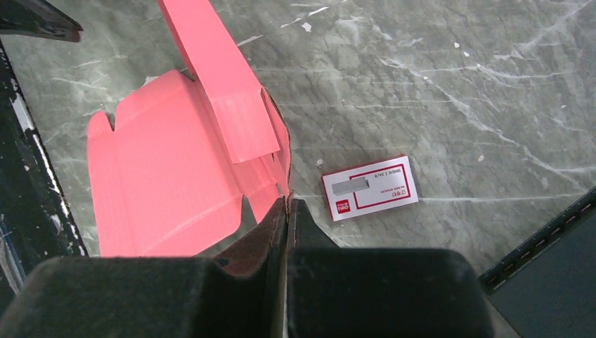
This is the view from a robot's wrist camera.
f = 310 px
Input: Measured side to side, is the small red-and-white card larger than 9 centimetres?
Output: nope
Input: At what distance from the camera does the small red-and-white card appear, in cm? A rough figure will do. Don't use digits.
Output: twenty-four centimetres
